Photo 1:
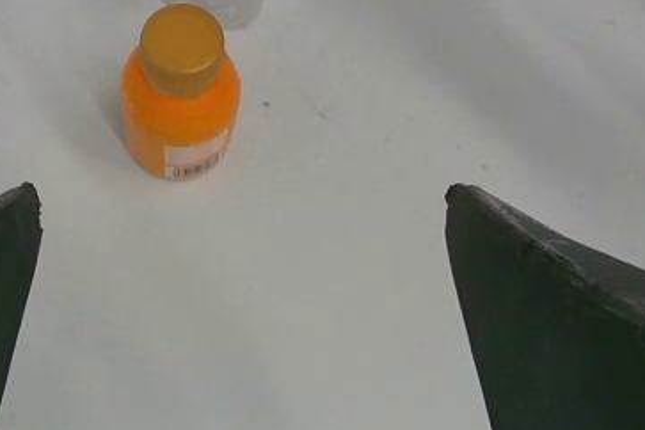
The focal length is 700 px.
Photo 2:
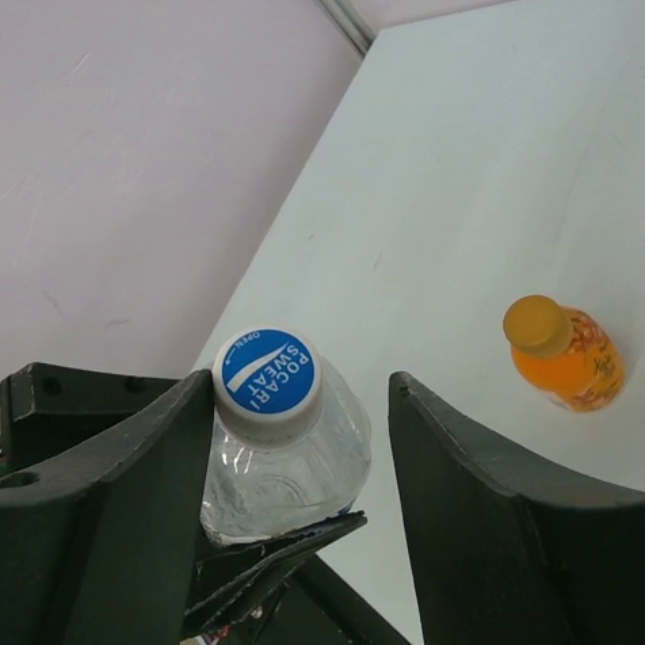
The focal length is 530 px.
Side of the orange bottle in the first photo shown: left.
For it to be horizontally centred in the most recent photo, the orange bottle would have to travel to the left.
